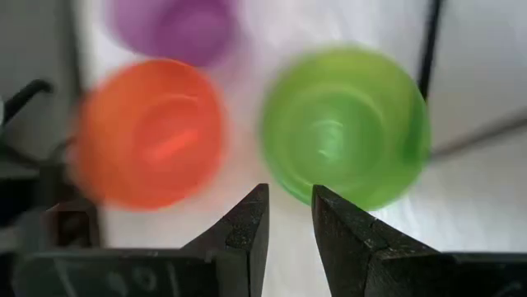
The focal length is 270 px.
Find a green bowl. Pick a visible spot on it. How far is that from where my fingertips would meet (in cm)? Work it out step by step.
Where the fingertips would meet: pixel (290, 195), depth ≈ 10.9 cm
Green bowl: pixel (347, 127), depth ≈ 24.1 cm
Ahead = object depth - fingertip depth = 24.1 - 10.9 = 13.2 cm
Right of the fingertips ≈ 6.4 cm
Down from the fingertips ≈ -3.9 cm
Distance = √(ahead² + right² + down²) = √(13.2² + 6.4² + (-3.9)²) = 15.2 cm
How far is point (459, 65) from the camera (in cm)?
24.6
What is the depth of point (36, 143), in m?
0.975
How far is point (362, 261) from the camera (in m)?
0.061
